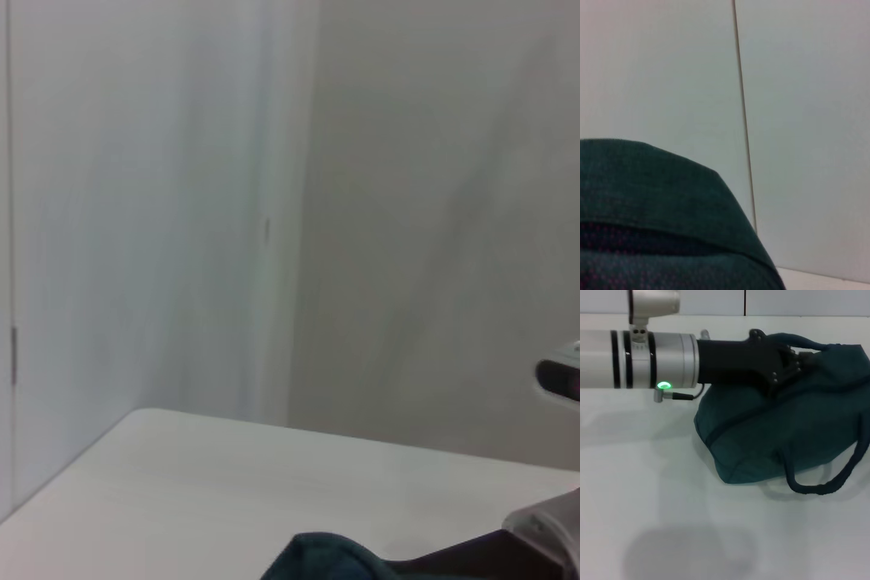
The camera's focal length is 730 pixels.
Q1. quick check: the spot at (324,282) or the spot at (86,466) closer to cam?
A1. the spot at (86,466)

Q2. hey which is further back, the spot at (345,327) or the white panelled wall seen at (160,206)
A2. the spot at (345,327)

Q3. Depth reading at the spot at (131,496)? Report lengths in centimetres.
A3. about 56.8 centimetres

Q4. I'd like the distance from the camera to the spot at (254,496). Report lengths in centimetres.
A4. about 58.7 centimetres

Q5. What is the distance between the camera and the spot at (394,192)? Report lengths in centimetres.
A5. about 147.1 centimetres

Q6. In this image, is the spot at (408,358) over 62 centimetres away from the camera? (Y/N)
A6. Y

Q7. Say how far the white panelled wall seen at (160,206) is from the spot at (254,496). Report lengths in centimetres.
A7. about 29.8 centimetres

